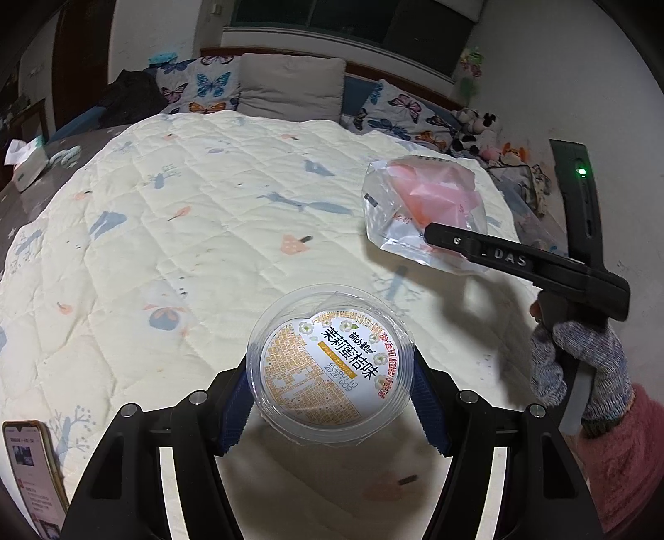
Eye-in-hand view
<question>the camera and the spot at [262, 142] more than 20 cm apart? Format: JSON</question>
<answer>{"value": true}</answer>
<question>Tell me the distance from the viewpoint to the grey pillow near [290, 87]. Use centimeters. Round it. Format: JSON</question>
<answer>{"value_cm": 108}</answer>
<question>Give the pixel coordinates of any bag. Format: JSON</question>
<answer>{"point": [419, 207]}</answer>
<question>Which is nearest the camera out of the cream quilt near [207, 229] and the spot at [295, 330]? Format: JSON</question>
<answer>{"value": "spot at [295, 330]"}</answer>
